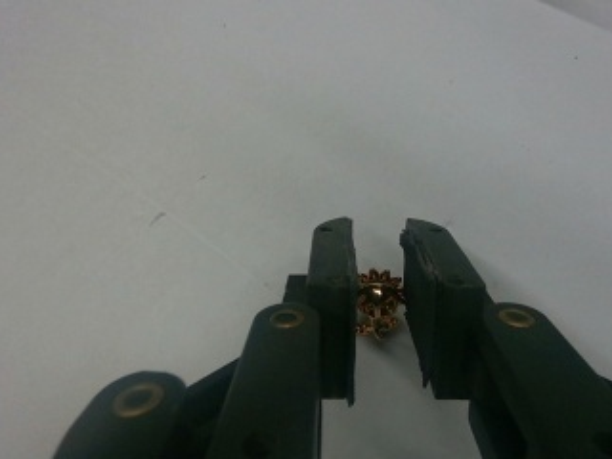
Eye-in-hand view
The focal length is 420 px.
Next, the distance between the small gold flower-shaped ornament located at column 377, row 299 and the spot at pixel column 513, row 171. Give it in centimetres.
Answer: 7 cm
What's the distance between the spot at pixel column 119, row 322 and the spot at pixel column 452, row 77? Give it in centimetres.
Answer: 13 cm
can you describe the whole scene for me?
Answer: a dark two-fingered gripper reaches in from the bottom of the view, with a little shiny gold piece with petal-like edges between its fingertips. the surface around it is plain and pale, with a few small dark marks and faint scratches. nothing else is lying on it.
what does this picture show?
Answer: a dark gripper has its two fingers on either side of a small, shiny gold object with petal-like edges, over a plain pale surface.
Find the distance between the spot at pixel column 452, row 77 and the camera. Give it in centimetres.
Answer: 14 cm
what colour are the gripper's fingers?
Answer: very dark green, almost black
Please tell me the depth of the small gold flower-shaped ornament located at column 377, row 299 as seen from the camera. Give it in centimetres.
Answer: 10 cm
